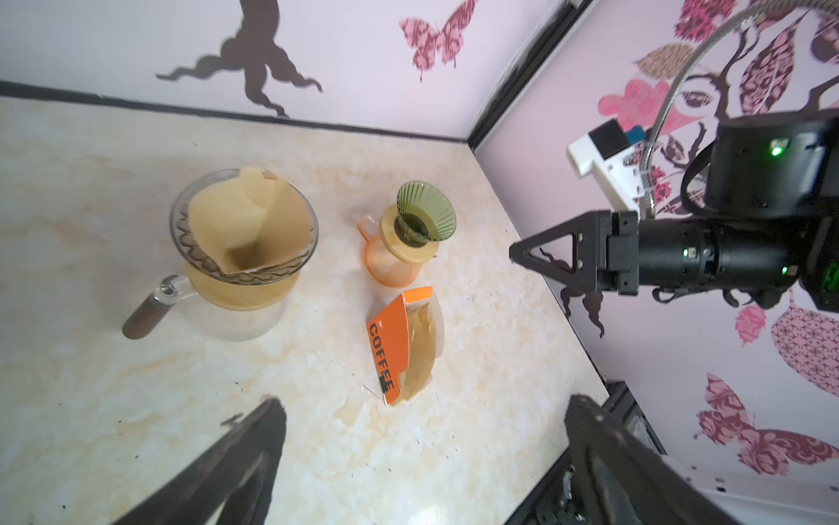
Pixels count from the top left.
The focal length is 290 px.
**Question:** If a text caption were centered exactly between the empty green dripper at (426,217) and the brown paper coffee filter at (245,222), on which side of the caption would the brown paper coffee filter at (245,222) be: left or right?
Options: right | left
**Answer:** left

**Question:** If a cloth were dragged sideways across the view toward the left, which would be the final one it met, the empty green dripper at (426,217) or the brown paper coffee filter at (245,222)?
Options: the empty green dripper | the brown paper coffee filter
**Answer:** the brown paper coffee filter

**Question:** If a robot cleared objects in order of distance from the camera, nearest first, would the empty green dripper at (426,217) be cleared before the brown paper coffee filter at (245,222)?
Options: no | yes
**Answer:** no

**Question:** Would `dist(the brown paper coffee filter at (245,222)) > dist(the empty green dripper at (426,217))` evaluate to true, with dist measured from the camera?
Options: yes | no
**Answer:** no

